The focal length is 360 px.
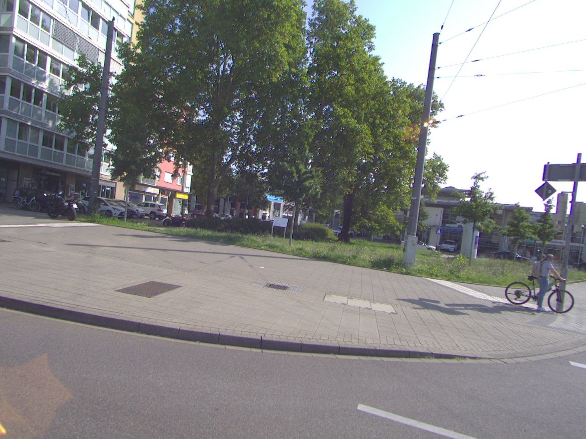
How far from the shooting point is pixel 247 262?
11843mm

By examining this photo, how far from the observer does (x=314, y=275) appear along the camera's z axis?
36.4 ft

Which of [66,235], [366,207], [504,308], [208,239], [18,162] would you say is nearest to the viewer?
[504,308]

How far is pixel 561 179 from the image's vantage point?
11.4 m

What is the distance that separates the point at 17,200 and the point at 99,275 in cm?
2081

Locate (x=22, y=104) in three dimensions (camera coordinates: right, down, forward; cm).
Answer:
(-1925, -789, 2489)

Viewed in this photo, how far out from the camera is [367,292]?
31.4 ft

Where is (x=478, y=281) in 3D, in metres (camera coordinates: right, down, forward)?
(7.40, 2.39, 14.86)

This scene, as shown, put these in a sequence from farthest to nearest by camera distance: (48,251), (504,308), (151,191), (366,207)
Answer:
(151,191), (366,207), (504,308), (48,251)

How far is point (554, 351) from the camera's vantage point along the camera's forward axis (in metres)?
6.49

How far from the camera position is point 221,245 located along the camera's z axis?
15.3 metres

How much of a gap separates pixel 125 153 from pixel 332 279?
13.7m

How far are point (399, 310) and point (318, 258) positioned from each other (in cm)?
696

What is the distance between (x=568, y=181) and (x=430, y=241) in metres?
49.6

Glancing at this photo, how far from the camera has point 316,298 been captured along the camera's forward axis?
8.04 m

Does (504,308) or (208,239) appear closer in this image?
(504,308)

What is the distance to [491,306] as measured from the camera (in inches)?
407

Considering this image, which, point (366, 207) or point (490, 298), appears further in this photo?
point (366, 207)

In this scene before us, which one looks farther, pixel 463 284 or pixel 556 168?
pixel 463 284

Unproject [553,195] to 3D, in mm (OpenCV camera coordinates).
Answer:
(7891, -694, 11473)

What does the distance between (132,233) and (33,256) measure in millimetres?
7413

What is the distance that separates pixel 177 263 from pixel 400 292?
6345 mm

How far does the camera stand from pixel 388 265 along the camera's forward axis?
48.6 ft
